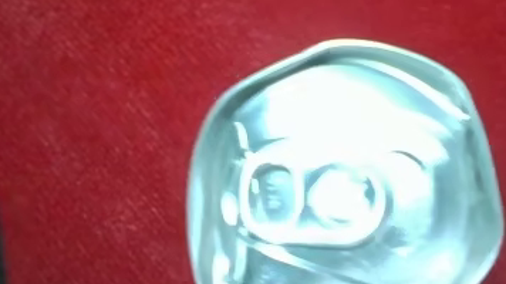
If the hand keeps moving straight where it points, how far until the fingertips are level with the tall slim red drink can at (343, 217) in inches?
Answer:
roughly 0.8 inches
